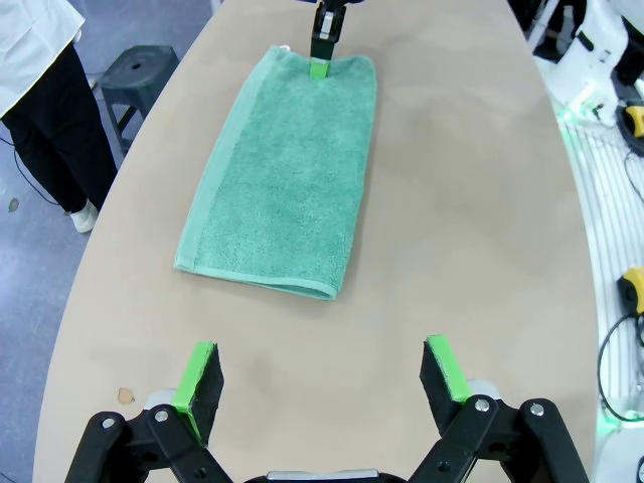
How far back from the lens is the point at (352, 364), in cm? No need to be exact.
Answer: 32 cm
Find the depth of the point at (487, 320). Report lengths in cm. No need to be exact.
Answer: 34 cm
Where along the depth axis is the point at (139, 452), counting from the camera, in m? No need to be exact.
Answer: 0.08 m
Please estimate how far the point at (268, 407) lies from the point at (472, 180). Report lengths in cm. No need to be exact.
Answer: 34 cm
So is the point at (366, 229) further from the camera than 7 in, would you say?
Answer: yes
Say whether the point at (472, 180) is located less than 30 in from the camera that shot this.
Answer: yes
